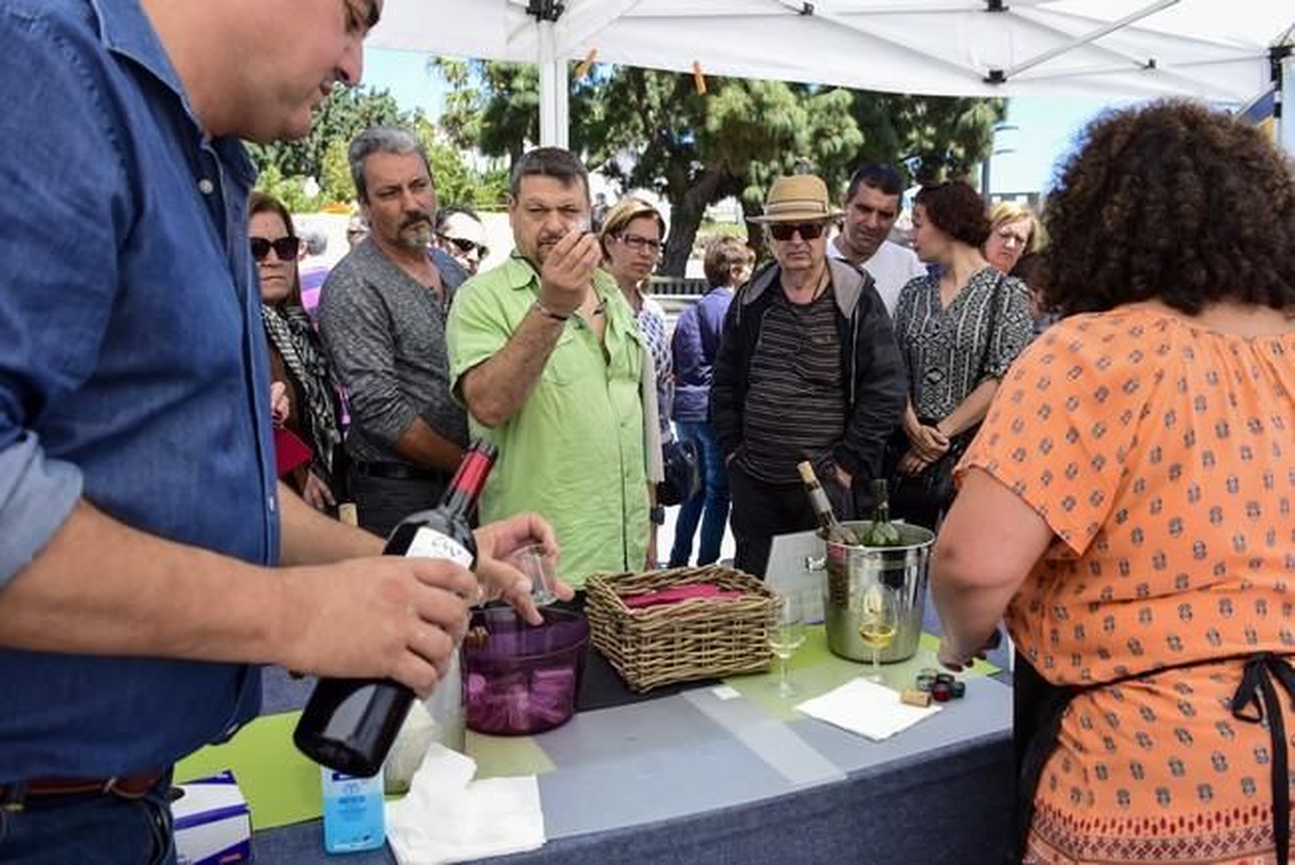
The dark red wine bottle near [380, 700]: how long? Roughly is fine. 1ft
